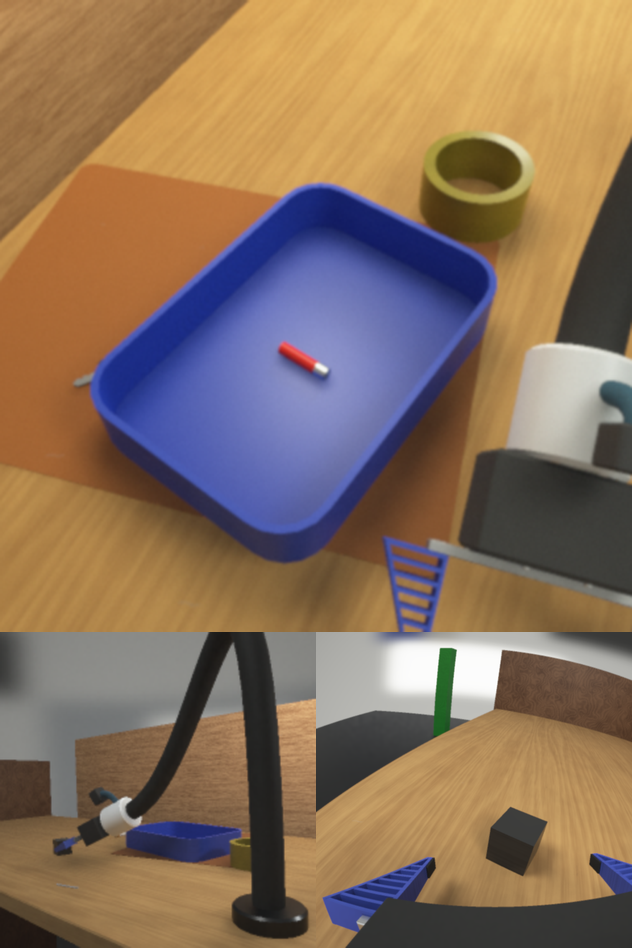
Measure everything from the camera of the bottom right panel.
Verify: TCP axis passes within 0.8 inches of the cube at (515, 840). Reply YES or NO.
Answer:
YES
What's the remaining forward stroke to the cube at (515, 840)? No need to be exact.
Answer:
2 centimeters
